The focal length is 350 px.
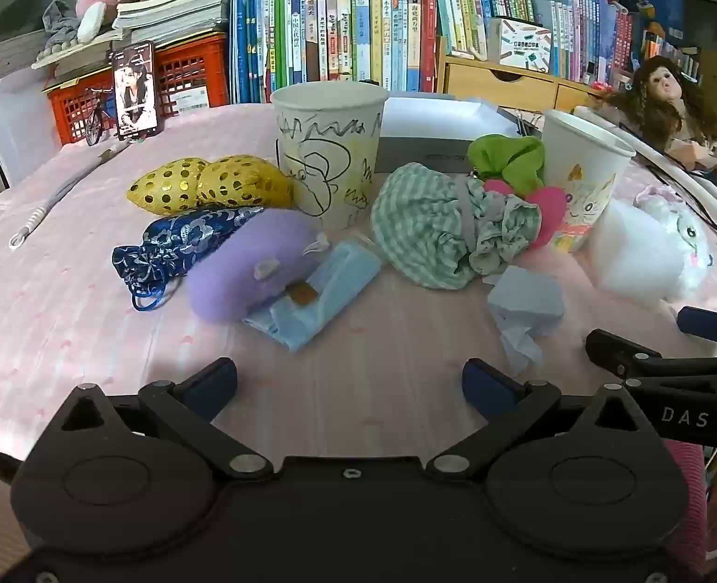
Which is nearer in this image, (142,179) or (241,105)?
(142,179)

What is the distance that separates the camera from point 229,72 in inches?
18.82

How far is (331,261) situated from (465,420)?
10.7cm

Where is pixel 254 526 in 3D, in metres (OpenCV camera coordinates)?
(-0.016, 0.038, 0.044)

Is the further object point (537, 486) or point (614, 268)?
point (614, 268)

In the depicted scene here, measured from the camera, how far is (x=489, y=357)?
163mm

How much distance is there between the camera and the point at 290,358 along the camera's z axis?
0.530 feet

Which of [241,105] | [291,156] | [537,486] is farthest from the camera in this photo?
[241,105]

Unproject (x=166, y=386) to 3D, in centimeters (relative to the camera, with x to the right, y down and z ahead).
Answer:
(-5.7, 2.9, 8.9)

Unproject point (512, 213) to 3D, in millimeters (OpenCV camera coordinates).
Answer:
(81, -41, 168)

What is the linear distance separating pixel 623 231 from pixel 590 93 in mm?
616

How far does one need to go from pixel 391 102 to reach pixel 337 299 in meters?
0.401

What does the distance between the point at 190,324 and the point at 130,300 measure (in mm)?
53

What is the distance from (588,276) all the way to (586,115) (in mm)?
543

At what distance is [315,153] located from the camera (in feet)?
0.637

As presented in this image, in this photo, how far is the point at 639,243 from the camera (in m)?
0.165

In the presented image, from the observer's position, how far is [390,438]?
134 millimetres

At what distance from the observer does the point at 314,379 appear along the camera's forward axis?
153mm

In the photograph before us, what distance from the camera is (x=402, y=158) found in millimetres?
292

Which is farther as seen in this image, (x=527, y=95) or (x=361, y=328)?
(x=527, y=95)

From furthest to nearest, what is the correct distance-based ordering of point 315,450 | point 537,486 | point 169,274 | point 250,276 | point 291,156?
1. point 291,156
2. point 169,274
3. point 250,276
4. point 315,450
5. point 537,486

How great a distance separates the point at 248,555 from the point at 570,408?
8.3 centimetres

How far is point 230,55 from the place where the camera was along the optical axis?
0.458 meters
